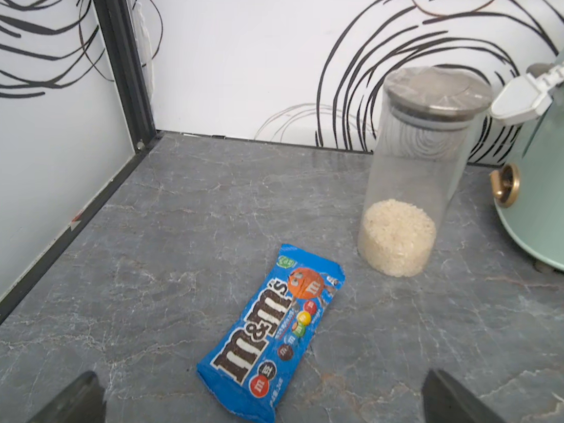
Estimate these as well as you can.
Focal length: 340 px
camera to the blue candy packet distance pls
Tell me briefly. The blue candy packet is at a depth of 26.1 cm.
